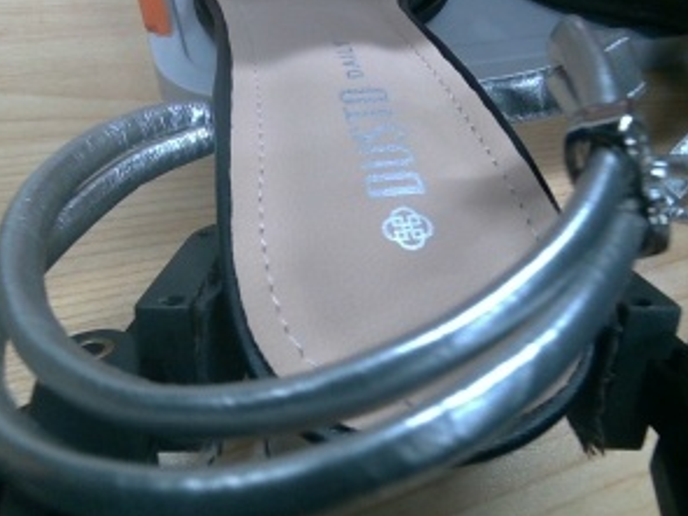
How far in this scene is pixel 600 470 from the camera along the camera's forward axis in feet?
0.36

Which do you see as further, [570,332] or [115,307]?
[115,307]

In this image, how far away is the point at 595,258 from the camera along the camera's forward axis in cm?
6.1

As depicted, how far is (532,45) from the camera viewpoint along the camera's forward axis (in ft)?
0.56

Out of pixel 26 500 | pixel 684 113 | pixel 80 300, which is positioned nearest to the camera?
pixel 26 500

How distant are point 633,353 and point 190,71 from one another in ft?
0.43

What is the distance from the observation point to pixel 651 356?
0.250 feet

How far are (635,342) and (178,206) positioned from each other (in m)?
0.11

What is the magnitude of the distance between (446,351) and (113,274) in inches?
3.75

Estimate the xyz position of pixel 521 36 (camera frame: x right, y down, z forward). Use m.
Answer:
(0.061, -0.076, 0.173)

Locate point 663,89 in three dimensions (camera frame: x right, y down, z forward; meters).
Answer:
(0.117, -0.061, 0.183)

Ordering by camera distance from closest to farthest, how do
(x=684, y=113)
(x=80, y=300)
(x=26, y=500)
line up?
1. (x=26, y=500)
2. (x=80, y=300)
3. (x=684, y=113)

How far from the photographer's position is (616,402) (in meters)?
0.08

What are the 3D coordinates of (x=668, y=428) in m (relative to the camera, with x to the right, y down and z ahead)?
(0.047, 0.025, 0.071)

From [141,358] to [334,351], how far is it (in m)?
0.03

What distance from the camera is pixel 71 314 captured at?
117 mm

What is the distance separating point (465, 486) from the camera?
10.6 centimetres

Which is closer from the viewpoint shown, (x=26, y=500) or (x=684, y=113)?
(x=26, y=500)

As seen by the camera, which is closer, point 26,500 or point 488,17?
point 26,500

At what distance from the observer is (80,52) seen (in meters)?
0.16

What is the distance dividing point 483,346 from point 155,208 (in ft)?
0.34

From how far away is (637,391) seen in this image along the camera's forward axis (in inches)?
3.08
